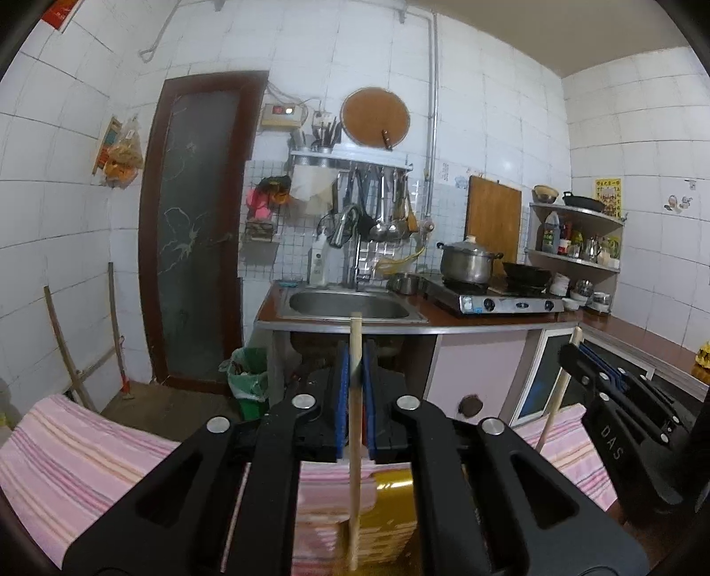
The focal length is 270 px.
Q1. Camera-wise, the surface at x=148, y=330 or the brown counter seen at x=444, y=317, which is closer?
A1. The brown counter seen at x=444, y=317 is nearer the lens.

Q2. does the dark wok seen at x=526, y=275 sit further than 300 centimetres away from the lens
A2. no

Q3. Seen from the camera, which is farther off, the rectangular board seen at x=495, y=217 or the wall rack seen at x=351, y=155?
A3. the rectangular board

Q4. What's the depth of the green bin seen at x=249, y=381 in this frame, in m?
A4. About 1.021 metres.

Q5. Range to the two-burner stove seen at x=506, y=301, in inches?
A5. 40.6 inches.

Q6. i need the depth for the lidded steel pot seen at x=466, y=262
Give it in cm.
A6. 107.6 centimetres.

